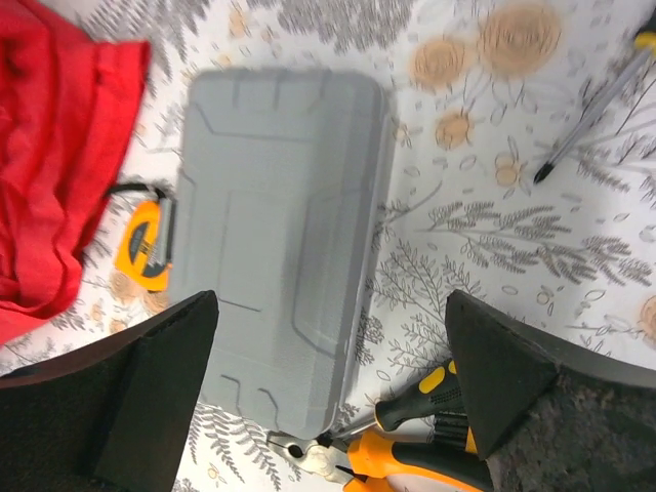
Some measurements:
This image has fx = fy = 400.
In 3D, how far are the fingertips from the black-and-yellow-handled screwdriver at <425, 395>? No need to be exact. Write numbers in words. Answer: ten centimetres
